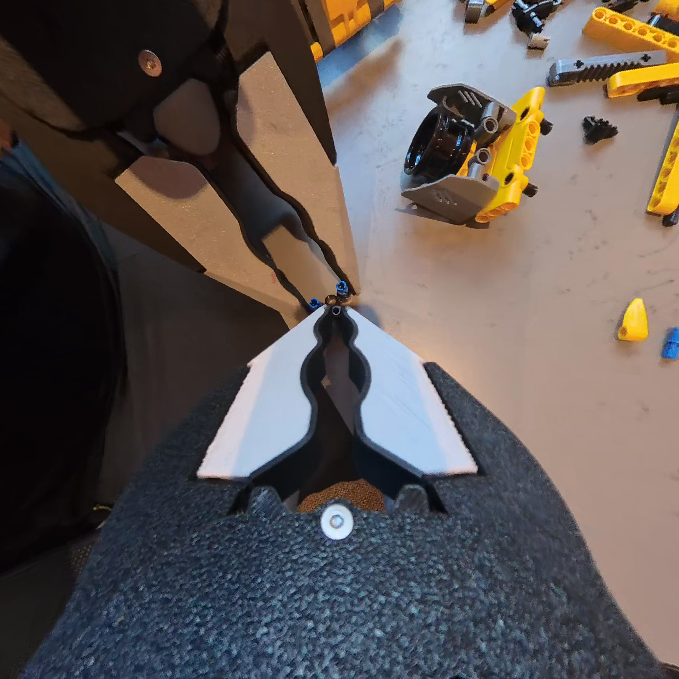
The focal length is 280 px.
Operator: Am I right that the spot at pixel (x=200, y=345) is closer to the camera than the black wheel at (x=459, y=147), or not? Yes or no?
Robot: No
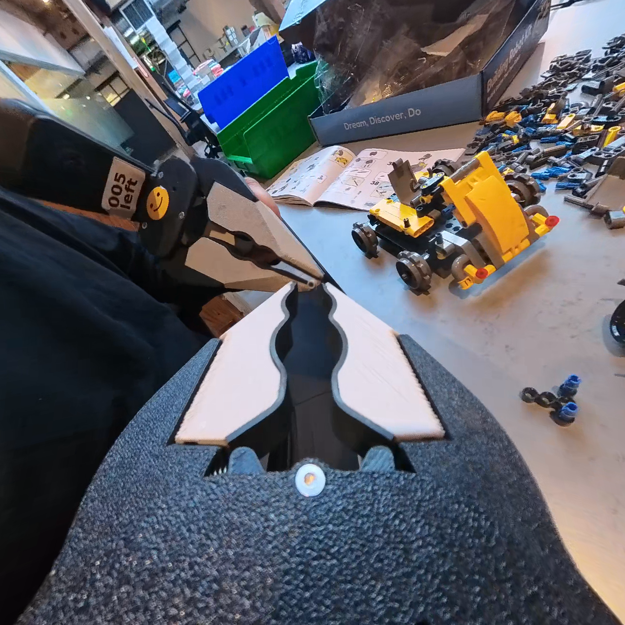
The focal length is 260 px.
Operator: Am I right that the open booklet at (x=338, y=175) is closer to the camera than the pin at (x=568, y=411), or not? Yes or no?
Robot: No
